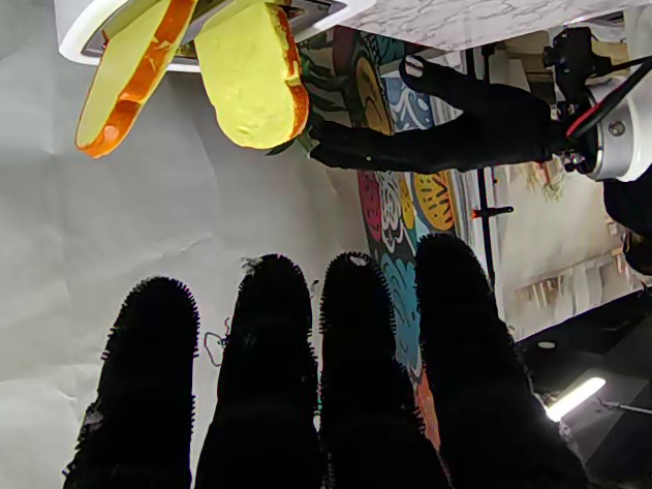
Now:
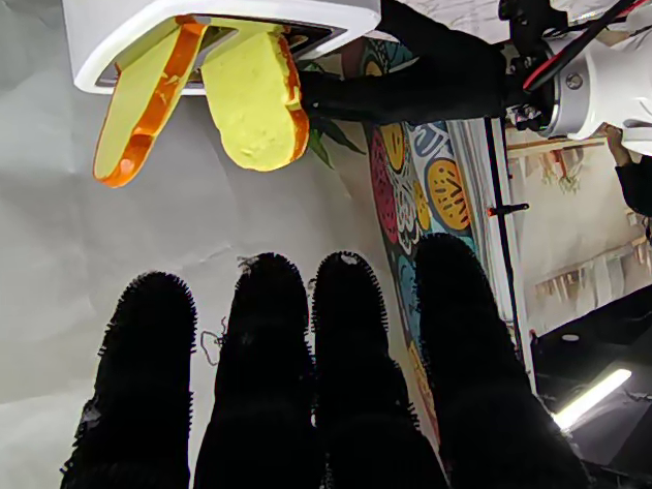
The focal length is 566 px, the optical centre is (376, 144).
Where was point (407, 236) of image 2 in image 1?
[391, 234]
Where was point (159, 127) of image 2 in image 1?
[147, 94]
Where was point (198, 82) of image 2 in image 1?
[191, 57]
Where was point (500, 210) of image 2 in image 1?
[484, 212]
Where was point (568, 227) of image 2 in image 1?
[549, 234]
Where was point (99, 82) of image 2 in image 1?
[85, 51]
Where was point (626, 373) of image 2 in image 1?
[600, 382]
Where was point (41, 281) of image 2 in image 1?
[15, 263]
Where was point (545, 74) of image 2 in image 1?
moved
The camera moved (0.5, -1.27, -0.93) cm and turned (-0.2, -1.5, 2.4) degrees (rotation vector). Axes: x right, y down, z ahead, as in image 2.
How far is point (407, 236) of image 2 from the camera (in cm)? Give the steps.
Same point in image 1: (391, 234)
Lens distortion: small
With the camera's turn undone = (391, 234) rotated by (0.2, 1.5, -2.4) degrees = (410, 231)
Parallax in y = 231 - 236 = -5 px, too small to triangulate
Depth ≈ 132.2 cm
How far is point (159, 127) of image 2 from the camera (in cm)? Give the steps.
Same point in image 1: (147, 94)
Lens distortion: small
With the camera's turn undone = (147, 94) rotated by (0.2, 1.5, -2.4) degrees = (162, 102)
Parallax in y = 102 - 127 = -25 px
Pixels from centre = 102 - 144 = -42 px
Depth = (focal length · move down - pixels from centre · move ahead) / parallax = (566 · (-1.27) - (-42) · (-0.93)) / (-25) = (-718.82 - 39.06) / (-25) = -757.88 / (-25) = 30.3 cm
